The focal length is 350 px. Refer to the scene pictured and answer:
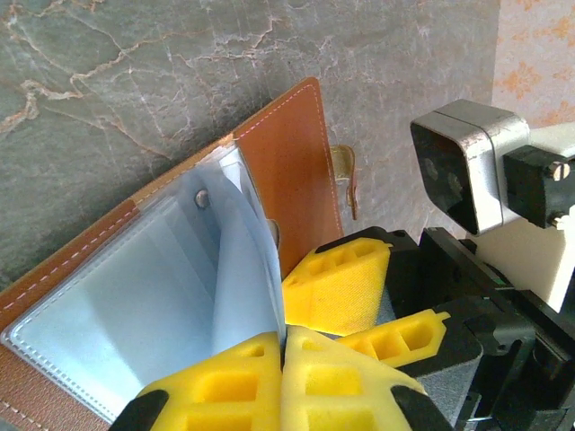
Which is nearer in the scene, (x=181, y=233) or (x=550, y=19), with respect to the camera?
(x=181, y=233)

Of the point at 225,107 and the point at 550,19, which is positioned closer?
the point at 225,107

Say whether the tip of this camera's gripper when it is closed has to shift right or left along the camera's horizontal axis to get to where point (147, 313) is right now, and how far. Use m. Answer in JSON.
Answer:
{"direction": "left", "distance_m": 0.046}

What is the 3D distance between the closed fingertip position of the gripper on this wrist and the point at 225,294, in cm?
3.9

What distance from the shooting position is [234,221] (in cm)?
12.9

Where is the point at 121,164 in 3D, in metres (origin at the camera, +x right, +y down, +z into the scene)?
(-0.052, -0.017, 0.113)

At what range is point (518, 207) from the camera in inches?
4.69

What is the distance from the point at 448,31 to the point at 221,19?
319mm

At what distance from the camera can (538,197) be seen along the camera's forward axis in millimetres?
110

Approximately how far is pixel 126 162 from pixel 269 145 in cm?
5.9

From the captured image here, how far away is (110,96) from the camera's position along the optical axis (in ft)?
0.354

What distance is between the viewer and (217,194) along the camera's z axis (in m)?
0.129

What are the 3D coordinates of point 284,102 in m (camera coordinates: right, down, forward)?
(0.001, -0.050, 0.154)

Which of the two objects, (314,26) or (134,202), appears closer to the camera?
(134,202)

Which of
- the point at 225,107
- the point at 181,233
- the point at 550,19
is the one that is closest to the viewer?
the point at 181,233

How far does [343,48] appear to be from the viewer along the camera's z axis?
20.8cm

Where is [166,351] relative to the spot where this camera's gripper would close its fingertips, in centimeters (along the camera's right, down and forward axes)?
(-4.2, 1.2, 2.9)

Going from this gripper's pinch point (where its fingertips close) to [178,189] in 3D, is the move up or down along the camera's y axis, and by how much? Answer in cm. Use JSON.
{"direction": "up", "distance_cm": 4.4}

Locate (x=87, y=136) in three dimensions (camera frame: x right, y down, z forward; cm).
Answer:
(-5.8, -2.4, 10.4)

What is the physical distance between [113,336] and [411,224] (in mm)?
286

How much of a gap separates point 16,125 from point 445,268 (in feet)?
0.541

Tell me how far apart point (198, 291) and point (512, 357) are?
11.1cm

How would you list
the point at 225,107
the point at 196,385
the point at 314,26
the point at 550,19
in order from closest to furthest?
the point at 196,385 → the point at 225,107 → the point at 314,26 → the point at 550,19

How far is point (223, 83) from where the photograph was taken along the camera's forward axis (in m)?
0.141

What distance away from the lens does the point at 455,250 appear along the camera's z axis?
0.161 m

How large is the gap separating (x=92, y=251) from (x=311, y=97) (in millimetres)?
117

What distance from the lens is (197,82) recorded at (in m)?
0.132
